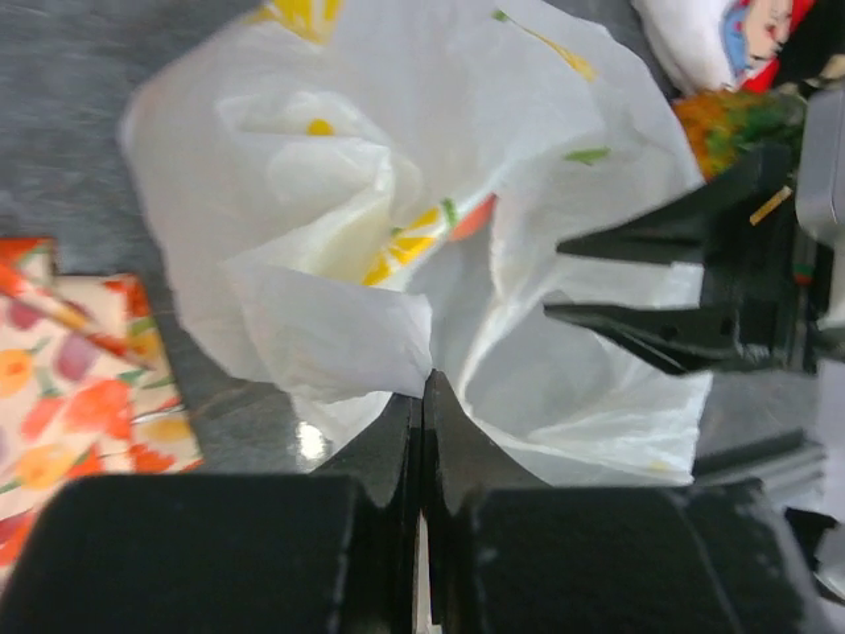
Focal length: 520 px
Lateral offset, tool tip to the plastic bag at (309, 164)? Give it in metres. 0.048 metres to the left.
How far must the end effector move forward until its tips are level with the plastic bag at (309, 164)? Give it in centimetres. 10.5 centimetres.
